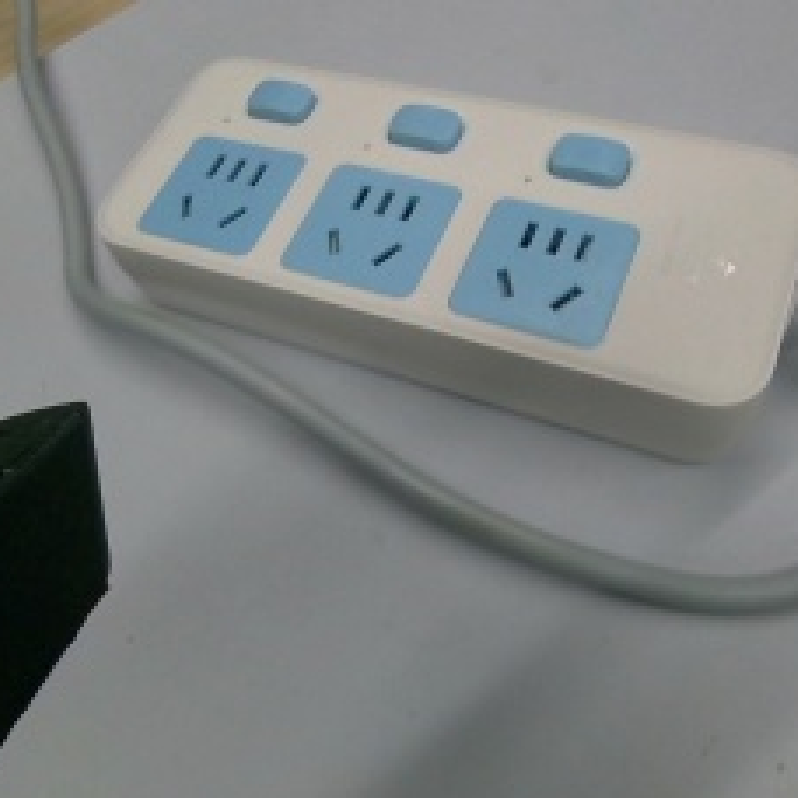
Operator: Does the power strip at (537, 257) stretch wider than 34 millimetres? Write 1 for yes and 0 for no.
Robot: 1
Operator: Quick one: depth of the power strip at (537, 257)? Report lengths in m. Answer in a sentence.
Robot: The camera is separated from the power strip at (537, 257) by 0.168 metres.
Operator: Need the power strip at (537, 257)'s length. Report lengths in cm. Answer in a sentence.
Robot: The length of the power strip at (537, 257) is about 16.3 centimetres.
